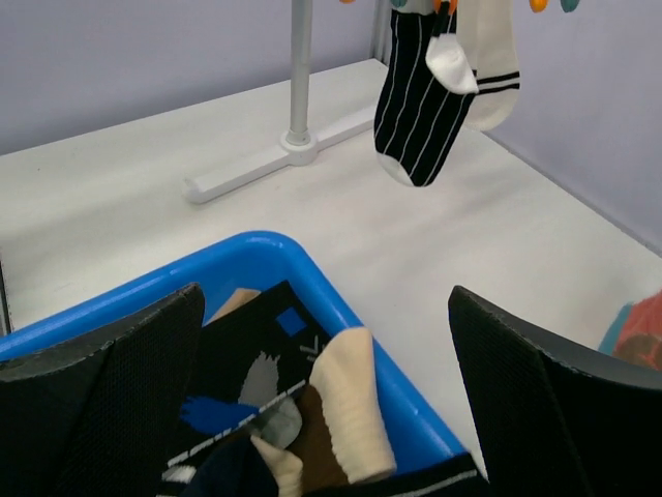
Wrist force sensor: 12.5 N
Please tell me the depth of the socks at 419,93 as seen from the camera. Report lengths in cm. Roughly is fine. 32 cm
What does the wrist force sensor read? 12.5 N
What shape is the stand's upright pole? A straight, thin cylinder
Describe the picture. Black gripper fingers are over a blue bin of socks, with more socks hanging from clips above a white surface.
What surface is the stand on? A white, flat surface
